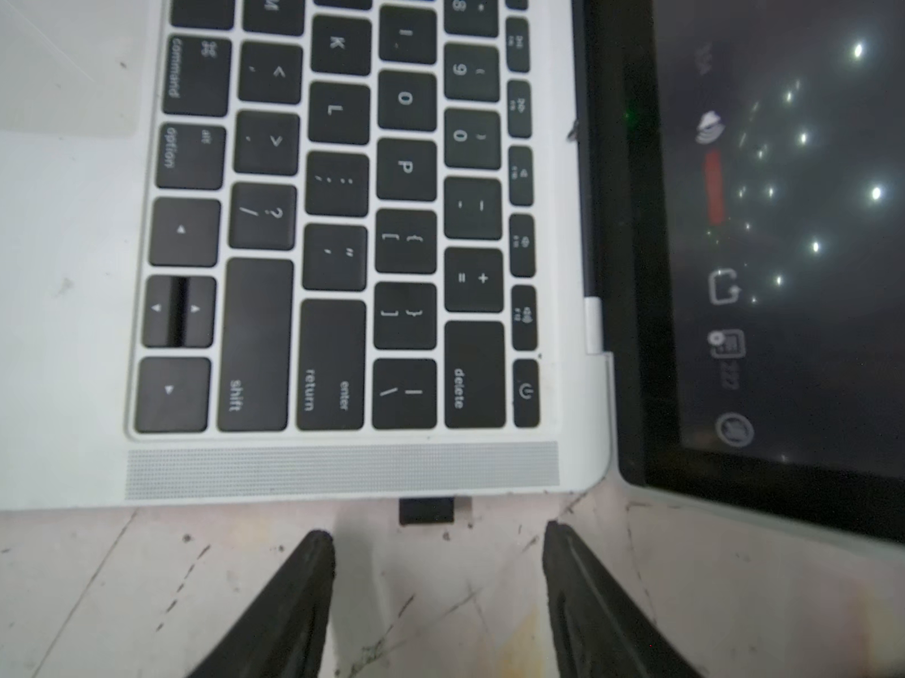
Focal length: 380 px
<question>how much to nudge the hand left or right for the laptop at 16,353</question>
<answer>left 10 cm</answer>
